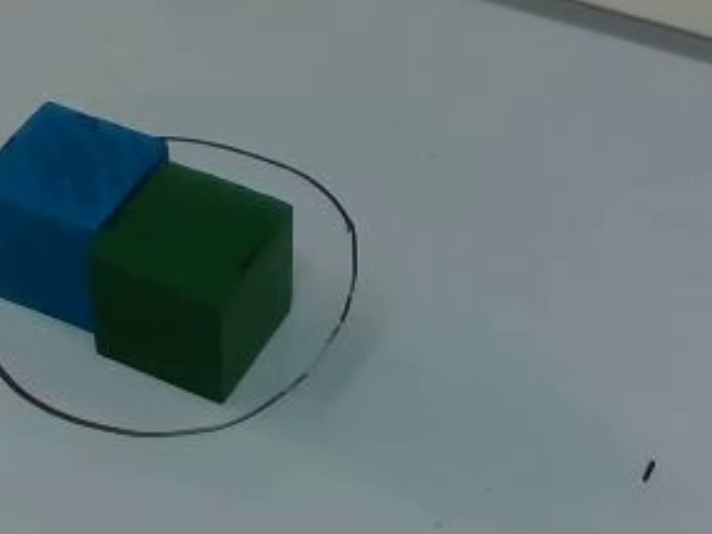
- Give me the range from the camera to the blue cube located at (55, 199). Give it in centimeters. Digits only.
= 48.3
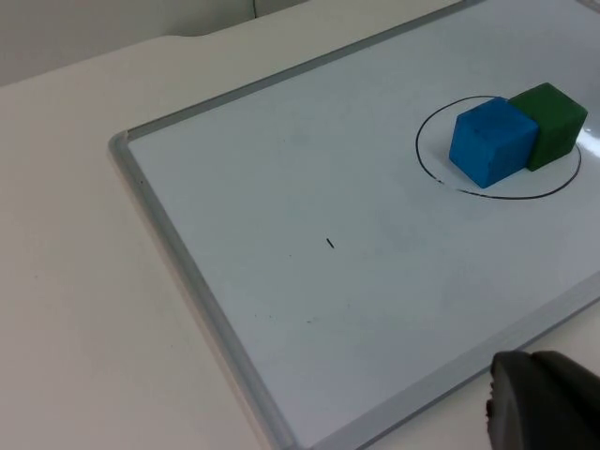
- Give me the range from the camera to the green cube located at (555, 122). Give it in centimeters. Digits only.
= 49.0
